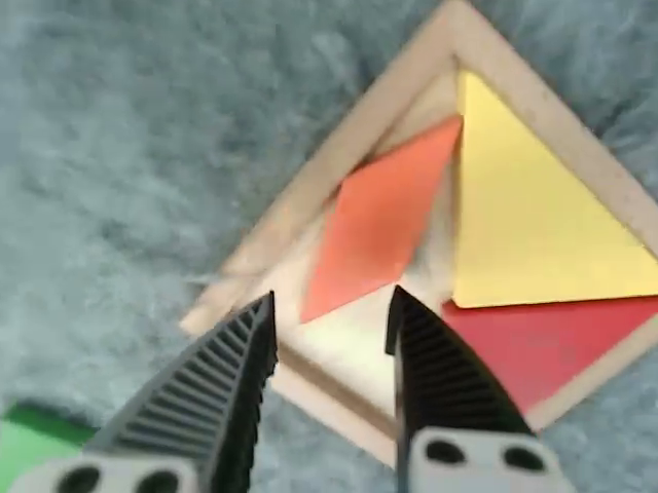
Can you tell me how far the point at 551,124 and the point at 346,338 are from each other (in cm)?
8.9

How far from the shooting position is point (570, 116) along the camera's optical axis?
0.123m

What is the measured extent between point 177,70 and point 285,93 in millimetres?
30

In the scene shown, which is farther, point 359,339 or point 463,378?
point 359,339

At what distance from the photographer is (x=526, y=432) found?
0.262ft

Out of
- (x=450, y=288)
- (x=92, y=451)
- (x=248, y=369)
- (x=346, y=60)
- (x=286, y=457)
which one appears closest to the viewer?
(x=92, y=451)

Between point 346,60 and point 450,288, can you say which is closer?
point 346,60

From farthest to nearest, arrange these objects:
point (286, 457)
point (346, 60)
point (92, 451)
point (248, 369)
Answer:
point (286, 457) → point (346, 60) → point (248, 369) → point (92, 451)

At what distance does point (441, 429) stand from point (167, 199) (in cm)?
10.2

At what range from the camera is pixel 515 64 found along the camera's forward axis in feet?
0.388

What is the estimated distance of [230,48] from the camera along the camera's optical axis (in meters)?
0.125

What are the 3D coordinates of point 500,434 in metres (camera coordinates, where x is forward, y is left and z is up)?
(0.077, -0.029, -0.031)

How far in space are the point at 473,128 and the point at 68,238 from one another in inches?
4.97

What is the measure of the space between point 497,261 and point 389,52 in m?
0.067

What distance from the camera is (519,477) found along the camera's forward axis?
2.69 inches

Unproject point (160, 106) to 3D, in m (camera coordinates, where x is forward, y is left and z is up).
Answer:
(0.131, 0.047, 0.039)

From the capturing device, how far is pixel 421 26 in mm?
122

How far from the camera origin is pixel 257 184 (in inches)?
5.47

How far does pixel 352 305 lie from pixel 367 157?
0.050 m

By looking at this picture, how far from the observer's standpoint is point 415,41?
116mm

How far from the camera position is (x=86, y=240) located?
0.147m

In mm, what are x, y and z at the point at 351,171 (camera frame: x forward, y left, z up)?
(131, -7, 21)

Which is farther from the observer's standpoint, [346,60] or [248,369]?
[346,60]
